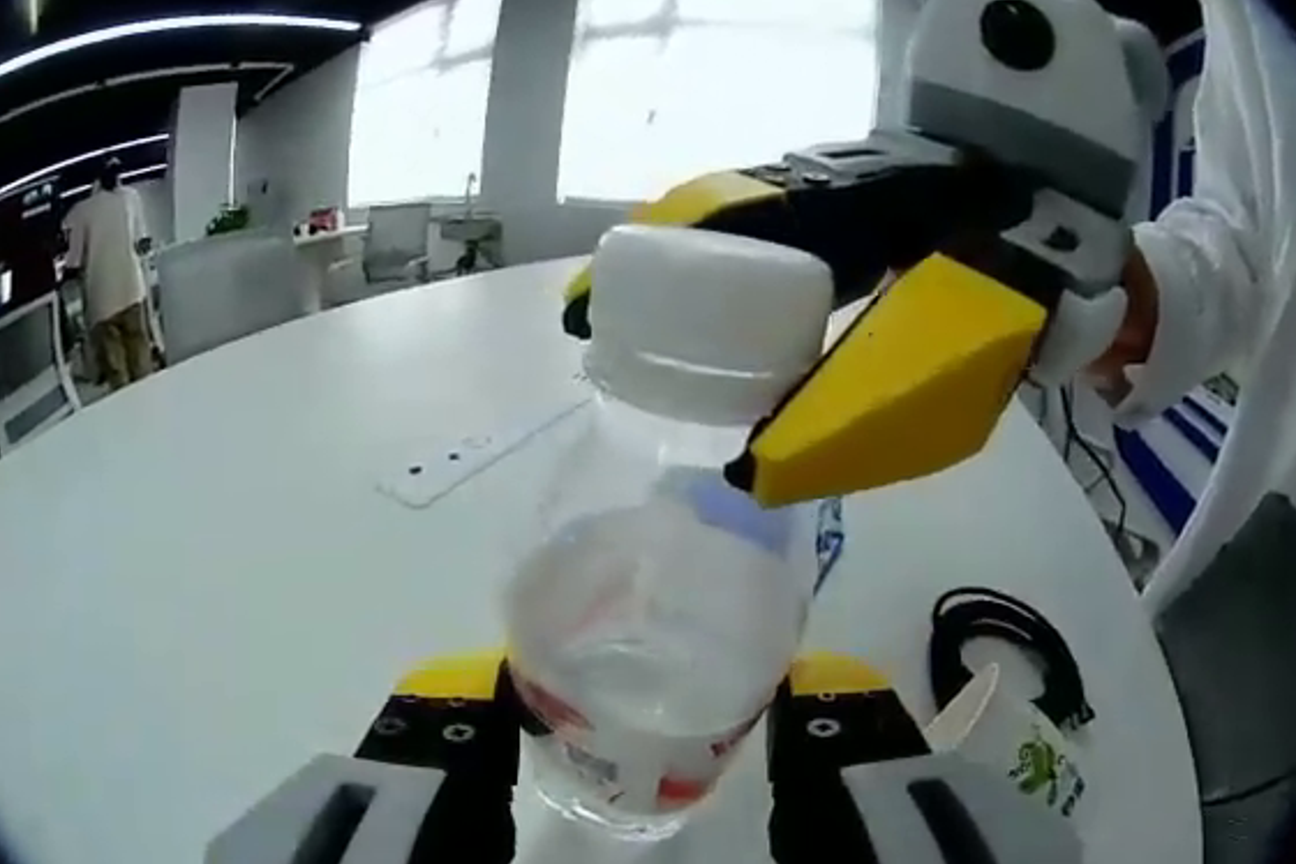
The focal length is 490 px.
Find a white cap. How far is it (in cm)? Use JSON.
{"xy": [708, 322], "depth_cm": 5.4}
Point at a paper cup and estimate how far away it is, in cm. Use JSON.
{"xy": [989, 726], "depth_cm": 11.6}
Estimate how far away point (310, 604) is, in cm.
20.7
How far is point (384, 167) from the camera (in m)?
3.114
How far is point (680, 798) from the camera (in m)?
0.090
